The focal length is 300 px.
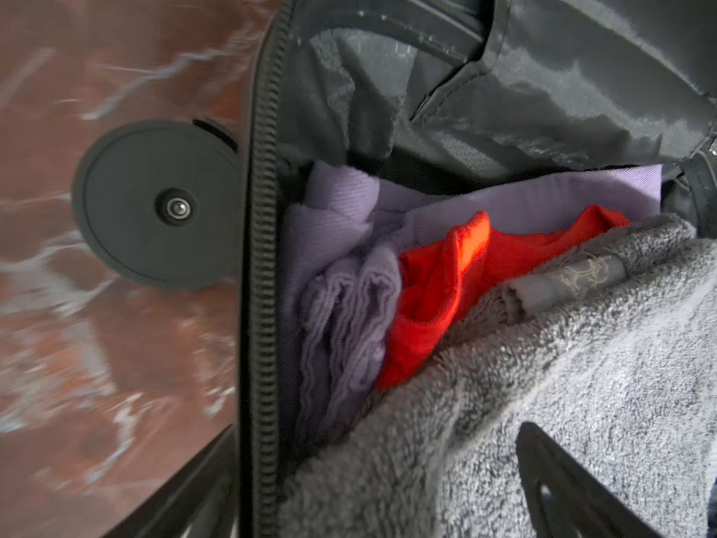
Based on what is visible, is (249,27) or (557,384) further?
(249,27)

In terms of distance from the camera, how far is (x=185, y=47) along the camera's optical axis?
161 mm

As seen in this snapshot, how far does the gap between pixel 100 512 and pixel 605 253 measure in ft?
0.854

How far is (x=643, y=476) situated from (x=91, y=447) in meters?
0.260

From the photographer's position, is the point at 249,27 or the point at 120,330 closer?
the point at 120,330

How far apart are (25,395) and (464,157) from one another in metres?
0.221

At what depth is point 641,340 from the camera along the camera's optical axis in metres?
0.140

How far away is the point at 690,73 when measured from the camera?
0.143 metres

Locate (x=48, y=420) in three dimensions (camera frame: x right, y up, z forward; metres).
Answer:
(-0.124, -0.057, 0.133)

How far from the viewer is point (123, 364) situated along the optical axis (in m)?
0.143

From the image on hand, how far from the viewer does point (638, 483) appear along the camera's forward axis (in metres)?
0.142

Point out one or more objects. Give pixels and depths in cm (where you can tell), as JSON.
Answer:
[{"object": "wheel", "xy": [153, 205], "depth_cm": 12.1}, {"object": "lilac cloth", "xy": [340, 303], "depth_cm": 10.7}, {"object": "red garment", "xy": [442, 279]}]

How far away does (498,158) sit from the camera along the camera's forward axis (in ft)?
0.565

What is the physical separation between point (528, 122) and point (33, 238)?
0.227 m

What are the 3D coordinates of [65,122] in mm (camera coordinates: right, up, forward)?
(-125, 59, 140)

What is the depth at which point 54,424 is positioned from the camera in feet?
0.438

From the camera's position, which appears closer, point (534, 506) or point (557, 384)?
point (534, 506)

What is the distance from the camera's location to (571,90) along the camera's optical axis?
0.419 feet
